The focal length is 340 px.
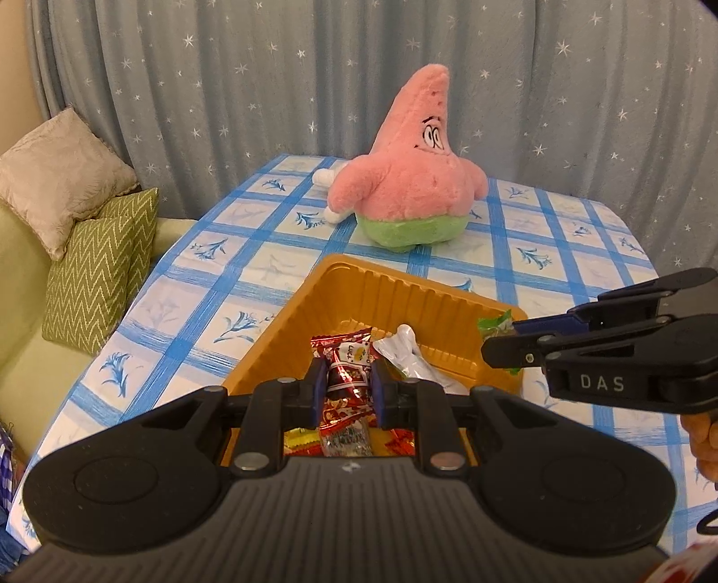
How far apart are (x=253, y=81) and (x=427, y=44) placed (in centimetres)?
40.5

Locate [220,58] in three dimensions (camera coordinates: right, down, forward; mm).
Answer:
(-312, -542, 627)

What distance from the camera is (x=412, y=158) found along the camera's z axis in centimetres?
36.5

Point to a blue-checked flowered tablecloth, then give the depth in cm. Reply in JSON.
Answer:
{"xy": [225, 278], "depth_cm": 41.7}

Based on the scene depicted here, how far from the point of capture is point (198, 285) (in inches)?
16.07

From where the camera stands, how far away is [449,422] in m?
0.075

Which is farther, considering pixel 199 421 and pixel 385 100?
pixel 385 100

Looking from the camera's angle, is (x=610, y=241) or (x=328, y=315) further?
(x=610, y=241)

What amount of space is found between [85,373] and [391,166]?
1.447 ft

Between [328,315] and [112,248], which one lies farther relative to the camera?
[112,248]

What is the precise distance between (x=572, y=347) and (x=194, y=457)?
0.148 meters

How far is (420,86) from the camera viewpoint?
1.166ft

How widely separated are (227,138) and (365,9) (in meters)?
0.486

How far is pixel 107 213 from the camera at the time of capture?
780mm

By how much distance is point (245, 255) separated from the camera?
44.9 cm

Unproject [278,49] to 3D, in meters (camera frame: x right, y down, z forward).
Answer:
(-0.157, -0.516, 0.592)

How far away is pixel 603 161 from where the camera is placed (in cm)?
56.0

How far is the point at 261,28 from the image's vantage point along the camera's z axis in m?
0.561
